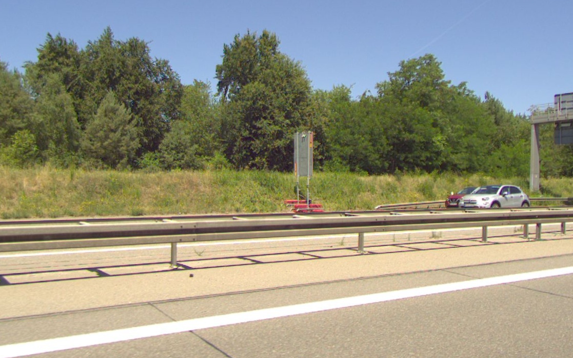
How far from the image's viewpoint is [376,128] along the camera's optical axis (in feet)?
163

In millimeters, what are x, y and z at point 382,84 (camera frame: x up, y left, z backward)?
(10496, -10999, -60028)

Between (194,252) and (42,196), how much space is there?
62.8 ft

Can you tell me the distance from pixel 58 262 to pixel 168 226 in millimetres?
1840

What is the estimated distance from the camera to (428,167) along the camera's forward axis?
48.7m

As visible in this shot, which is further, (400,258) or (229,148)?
(229,148)

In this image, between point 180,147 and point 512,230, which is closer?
point 512,230

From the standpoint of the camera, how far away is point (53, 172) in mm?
26715

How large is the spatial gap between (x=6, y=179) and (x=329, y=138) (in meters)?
32.6

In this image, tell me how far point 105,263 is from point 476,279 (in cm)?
532

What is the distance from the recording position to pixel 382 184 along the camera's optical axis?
40.4 m

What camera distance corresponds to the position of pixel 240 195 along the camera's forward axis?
31.5 metres

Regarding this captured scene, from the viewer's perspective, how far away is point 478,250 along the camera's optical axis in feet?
33.1

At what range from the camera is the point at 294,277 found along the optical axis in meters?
6.85

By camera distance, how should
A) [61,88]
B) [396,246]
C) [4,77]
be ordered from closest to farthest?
[396,246] < [4,77] < [61,88]

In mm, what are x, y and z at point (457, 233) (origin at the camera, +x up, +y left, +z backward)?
(-1294, -4182, -13070)

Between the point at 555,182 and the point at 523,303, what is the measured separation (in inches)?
2172

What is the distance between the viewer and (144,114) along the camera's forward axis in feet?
182

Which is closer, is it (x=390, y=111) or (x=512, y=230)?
(x=512, y=230)

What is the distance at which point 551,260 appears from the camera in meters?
9.05

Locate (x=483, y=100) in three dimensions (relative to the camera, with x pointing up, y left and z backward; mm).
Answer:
(10395, -26996, -73026)

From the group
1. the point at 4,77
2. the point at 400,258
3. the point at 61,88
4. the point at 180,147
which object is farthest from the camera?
the point at 180,147

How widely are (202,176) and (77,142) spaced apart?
73.9 feet
